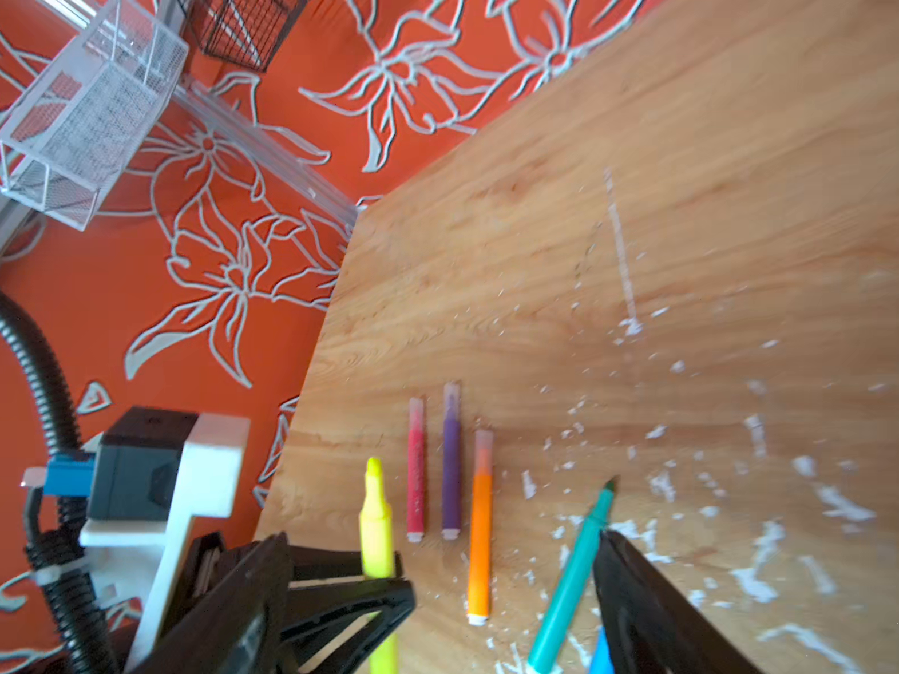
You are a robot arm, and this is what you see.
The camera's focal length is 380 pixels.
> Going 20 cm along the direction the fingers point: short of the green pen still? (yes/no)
No
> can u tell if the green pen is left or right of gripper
right
